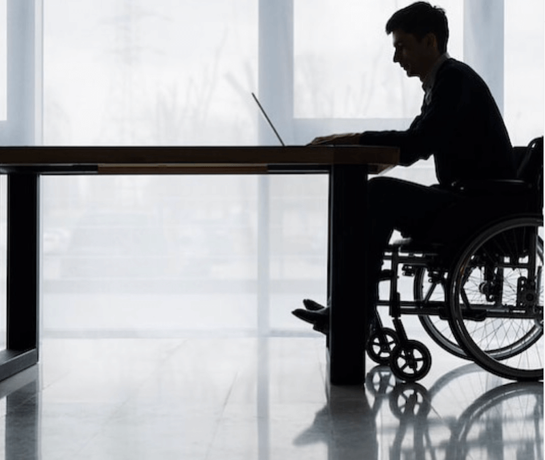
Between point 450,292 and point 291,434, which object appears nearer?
point 291,434

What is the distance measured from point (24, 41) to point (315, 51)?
4.47ft

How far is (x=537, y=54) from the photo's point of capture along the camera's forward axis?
743 cm

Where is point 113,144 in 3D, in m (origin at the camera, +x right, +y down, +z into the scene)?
(-0.76, -0.40, 7.64)

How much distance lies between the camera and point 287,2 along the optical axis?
295 inches

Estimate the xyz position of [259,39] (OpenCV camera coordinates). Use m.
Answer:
(-0.06, -0.89, 7.52)

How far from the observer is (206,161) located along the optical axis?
425cm

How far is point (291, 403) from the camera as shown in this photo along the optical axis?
159 inches

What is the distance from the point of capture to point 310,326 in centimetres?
763

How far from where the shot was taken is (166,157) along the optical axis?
4273 mm

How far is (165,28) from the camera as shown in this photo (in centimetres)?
761

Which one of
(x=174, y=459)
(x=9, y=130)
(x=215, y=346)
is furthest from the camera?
(x=9, y=130)

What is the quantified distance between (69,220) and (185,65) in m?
0.92

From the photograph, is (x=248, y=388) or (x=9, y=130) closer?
(x=248, y=388)

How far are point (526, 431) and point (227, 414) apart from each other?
0.70m

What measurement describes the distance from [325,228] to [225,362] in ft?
7.16

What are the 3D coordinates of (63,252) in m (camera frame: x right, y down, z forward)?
(-0.99, 0.11, 7.63)

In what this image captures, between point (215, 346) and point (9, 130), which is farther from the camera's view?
point (9, 130)

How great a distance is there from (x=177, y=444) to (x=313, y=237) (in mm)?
4411

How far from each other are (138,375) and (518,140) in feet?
10.6

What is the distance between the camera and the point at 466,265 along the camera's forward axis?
4536 millimetres

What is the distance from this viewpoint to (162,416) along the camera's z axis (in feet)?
12.2

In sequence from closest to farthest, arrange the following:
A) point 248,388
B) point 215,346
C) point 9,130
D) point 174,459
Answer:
point 174,459 < point 248,388 < point 215,346 < point 9,130
